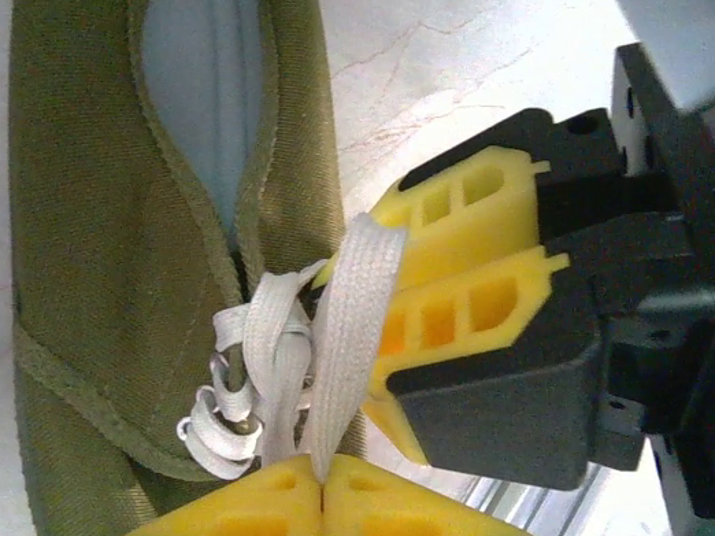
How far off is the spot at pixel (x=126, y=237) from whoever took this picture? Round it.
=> About 14 centimeters
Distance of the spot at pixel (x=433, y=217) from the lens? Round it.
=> About 13 centimeters
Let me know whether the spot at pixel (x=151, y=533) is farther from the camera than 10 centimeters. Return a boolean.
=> False
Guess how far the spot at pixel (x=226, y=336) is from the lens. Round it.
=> About 12 centimeters
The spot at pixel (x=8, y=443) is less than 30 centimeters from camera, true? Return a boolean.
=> True
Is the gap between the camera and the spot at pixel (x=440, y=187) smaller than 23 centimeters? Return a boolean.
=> True
